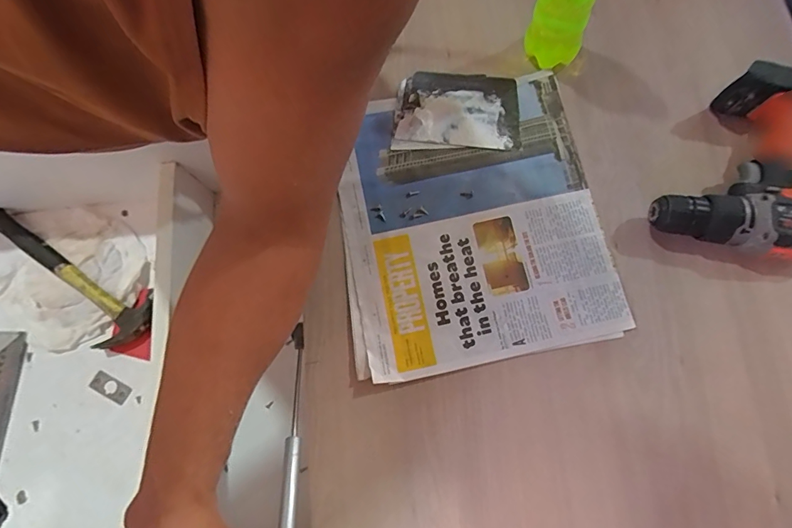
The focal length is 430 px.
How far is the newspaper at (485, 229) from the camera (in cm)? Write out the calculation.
Edge pixels: (346, 280), (601, 227)
Real span ≈ 28.2 cm
Span in the image = sqrt((601 - 346)^2 + (280 - 227)^2) = 260 px
Depth = focal length * real span / span in the image = 430 * 28.2 / 260 = 46.6 cm
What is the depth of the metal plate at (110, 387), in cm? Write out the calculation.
Edge pixels: (93, 377), (128, 398)
Real span ≈ 5.6 cm
Span in the image = sqrt((128 - 93)^2 + (398 - 377)^2) = 41 px
Depth = focal length * real span / span in the image = 430 * 5.6 / 41 = 58.7 cm
